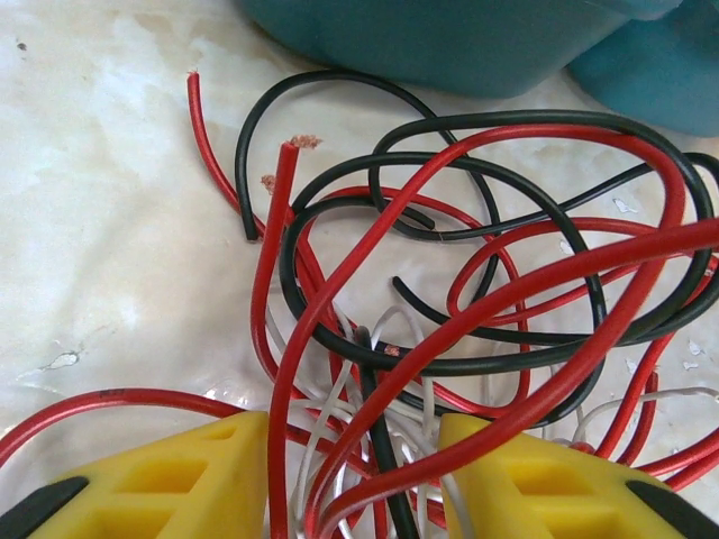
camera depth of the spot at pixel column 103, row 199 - 11.3 cm
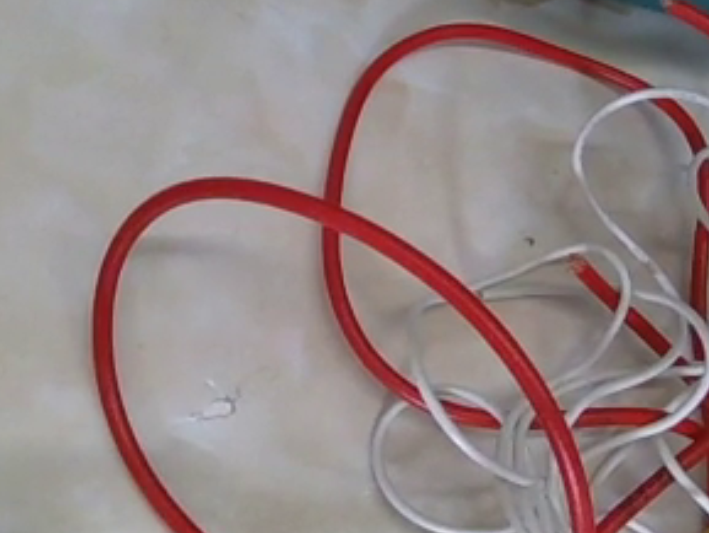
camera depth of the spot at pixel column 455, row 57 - 20.1 cm
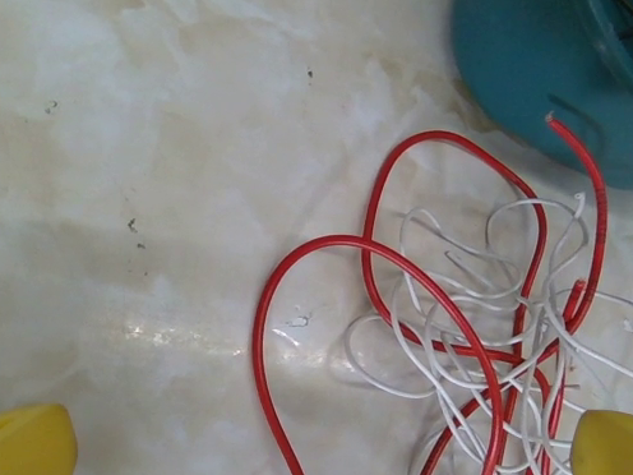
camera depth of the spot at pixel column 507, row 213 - 21.1 cm
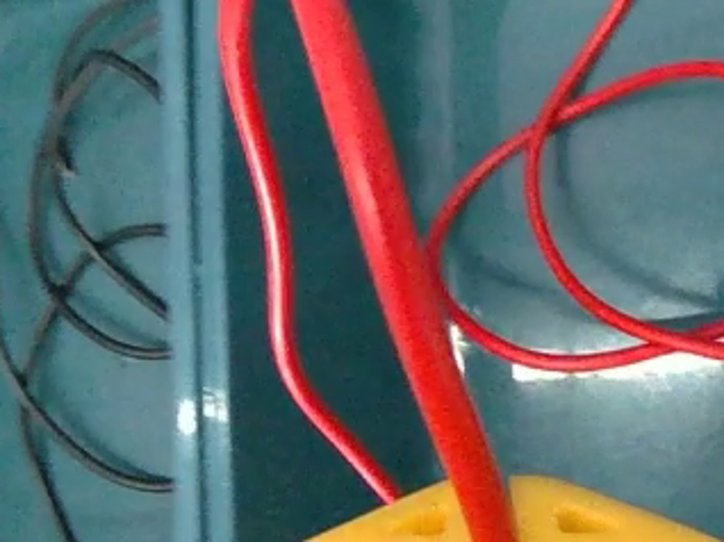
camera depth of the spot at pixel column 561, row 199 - 19.6 cm
